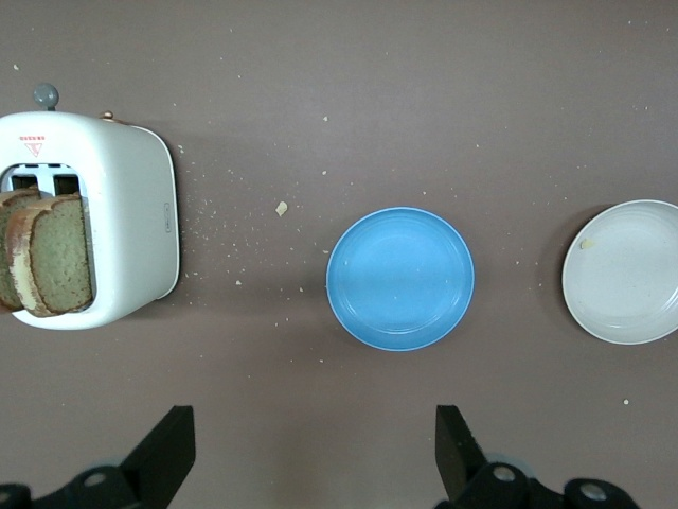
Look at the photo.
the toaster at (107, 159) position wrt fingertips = 224 mm to the left, 139 mm up and 254 mm forward
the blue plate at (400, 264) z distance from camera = 568 mm
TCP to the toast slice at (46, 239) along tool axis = 200 mm
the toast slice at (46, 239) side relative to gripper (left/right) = left
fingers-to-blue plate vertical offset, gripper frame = 19 mm up
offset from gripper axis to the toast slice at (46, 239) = 251 mm to the left and 63 mm up
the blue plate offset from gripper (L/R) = 90 mm to the right
